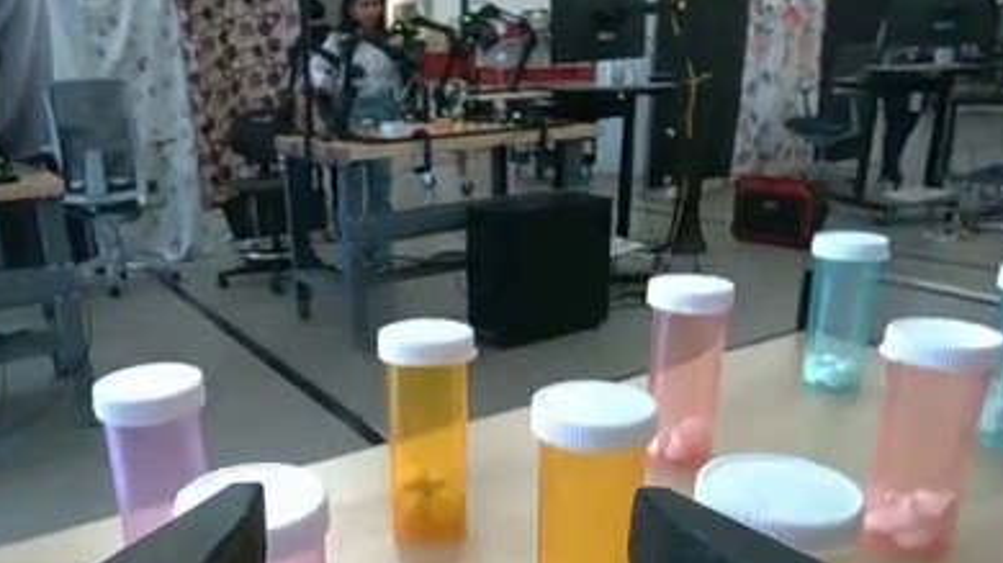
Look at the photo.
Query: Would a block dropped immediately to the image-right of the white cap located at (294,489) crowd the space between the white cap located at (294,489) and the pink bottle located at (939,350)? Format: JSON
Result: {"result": "yes"}
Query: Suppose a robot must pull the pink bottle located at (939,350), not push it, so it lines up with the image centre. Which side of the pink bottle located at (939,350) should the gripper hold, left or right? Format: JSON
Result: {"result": "left"}
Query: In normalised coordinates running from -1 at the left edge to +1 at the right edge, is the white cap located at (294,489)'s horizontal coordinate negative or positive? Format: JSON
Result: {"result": "negative"}
